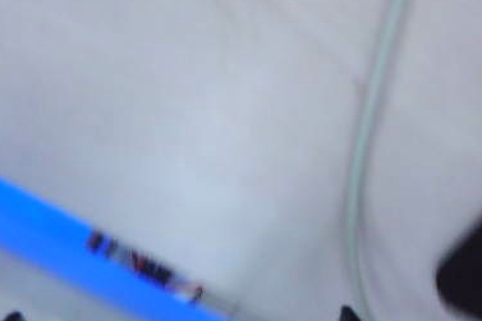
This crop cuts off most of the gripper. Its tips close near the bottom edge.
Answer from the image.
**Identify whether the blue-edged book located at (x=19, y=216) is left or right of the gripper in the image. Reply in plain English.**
To line up with the blue-edged book located at (x=19, y=216), the gripper must shift left.

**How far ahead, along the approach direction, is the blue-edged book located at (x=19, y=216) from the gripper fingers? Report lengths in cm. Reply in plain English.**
Along where the gripper points, the separation between its tips and the blue-edged book located at (x=19, y=216) is 10.1 centimetres.

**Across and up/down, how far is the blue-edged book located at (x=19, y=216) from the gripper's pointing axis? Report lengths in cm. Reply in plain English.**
The alignment correction needed for the blue-edged book located at (x=19, y=216) in the gripper's frame is 7.9 centimetres left and 7.5 centimetres down.

